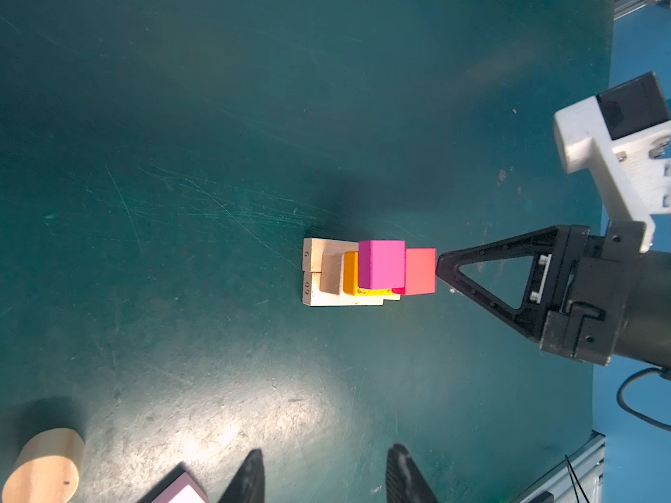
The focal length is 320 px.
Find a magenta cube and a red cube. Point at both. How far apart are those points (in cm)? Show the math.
Magenta cube: pixel (380, 264), depth ≈ 21.0 cm
Red cube: pixel (419, 272), depth ≈ 22.8 cm
Gap across the image ≈ 3.1 cm
Depth gap = 22.8 − 21.0 = 1.8 cm
Total distance = √(gap across the image² + depth gap²) = √(3.1² + 1.8²) = 3.6 cm
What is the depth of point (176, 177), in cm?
20.8
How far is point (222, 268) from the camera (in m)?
0.23
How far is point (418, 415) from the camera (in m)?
0.35
